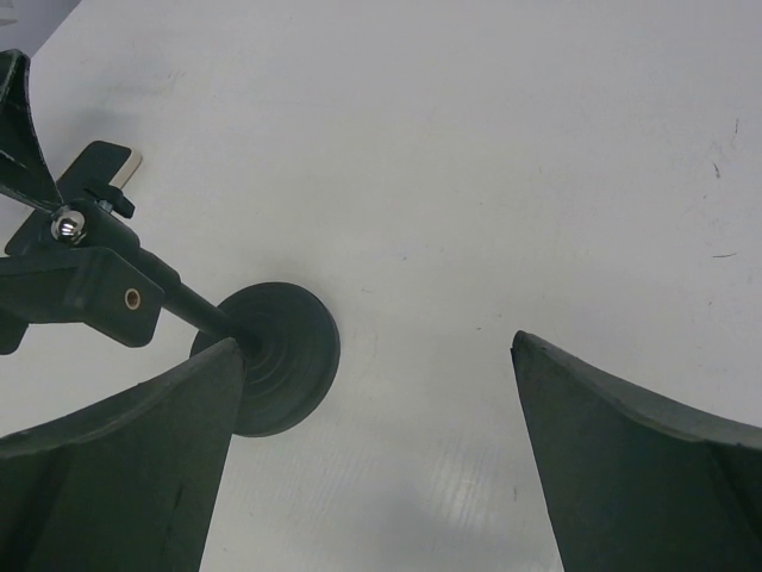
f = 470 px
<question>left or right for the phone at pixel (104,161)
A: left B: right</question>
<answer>A</answer>
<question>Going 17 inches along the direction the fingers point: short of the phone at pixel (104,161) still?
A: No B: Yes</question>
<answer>A</answer>
